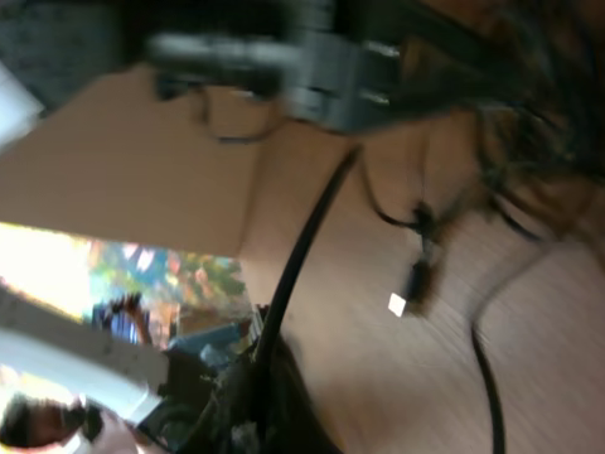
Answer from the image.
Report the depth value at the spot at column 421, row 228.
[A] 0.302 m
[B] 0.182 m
[A] 0.302 m
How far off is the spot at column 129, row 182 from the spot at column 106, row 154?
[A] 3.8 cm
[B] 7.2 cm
[B] 7.2 cm
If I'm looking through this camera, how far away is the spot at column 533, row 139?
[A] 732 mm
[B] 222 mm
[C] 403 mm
[B] 222 mm
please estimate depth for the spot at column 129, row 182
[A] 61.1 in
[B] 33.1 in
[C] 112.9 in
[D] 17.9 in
[B] 33.1 in
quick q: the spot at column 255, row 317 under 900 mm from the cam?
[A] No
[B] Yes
[B] Yes
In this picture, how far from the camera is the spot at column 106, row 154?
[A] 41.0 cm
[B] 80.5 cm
[B] 80.5 cm
